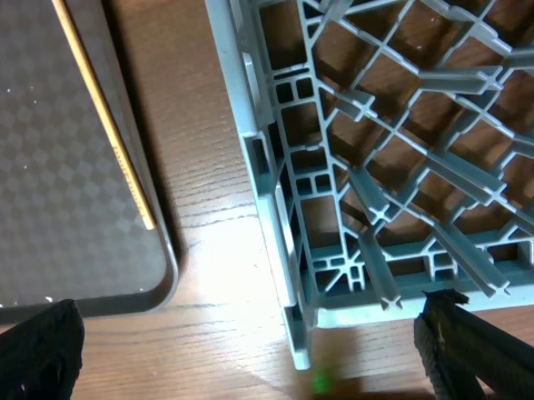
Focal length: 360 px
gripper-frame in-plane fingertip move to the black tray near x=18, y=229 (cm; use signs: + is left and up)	[+20.5, -8.9]
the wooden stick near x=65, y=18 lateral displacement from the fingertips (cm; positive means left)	+12.9
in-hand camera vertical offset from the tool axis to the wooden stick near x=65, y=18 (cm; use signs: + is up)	+8.2
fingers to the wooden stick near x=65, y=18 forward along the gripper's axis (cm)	21.3
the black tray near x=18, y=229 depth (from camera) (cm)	32.4
